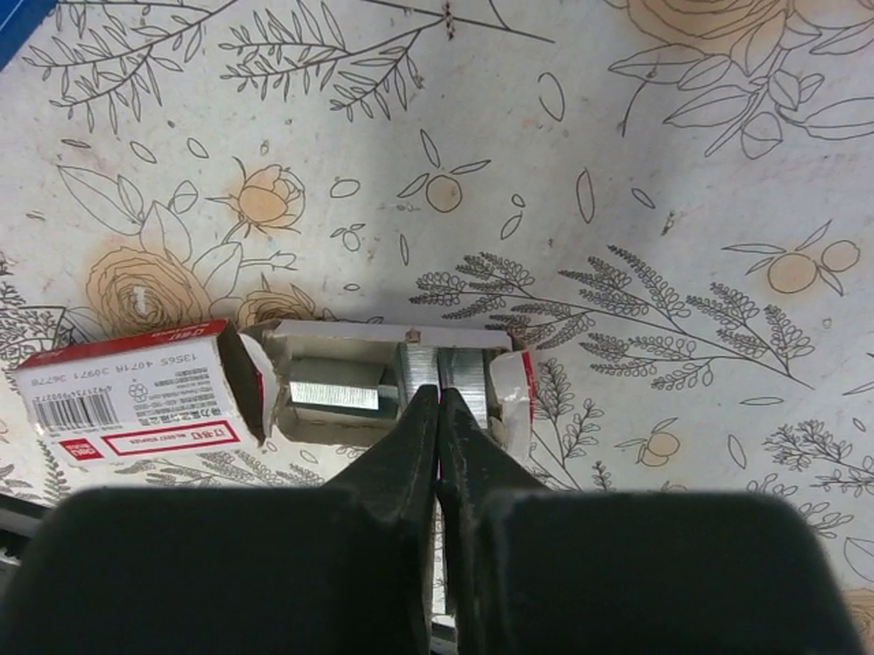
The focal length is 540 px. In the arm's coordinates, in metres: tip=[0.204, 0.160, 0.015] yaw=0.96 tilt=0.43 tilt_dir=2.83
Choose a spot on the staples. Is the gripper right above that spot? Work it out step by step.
Staples: at (463, 373)
Going straight down, the gripper lands at: (445, 378)
Gap right in the image ~ 0.006 m
Gap up in the image ~ 0.005 m
Image right, in the arm's axes = (cos(yaw), sin(yaw)) = (cos(0.96), sin(0.96)) = (0.574, 0.819)
Image up, in the arm's axes = (-sin(yaw), cos(yaw)) = (-0.819, 0.574)
Move = gap right * image right + gap up * image up = 0.006 * (0.574, 0.819) + 0.005 * (-0.819, 0.574) = (-0.001, 0.008) m
Goal = tip + move = (0.204, 0.160) + (-0.001, 0.008) = (0.203, 0.168) m
Distance to move = sqrt((-0.001)**2 + 0.008**2) = 0.008 m
Lined up (within 0.02 m)? 0.008 < 0.02, so yes
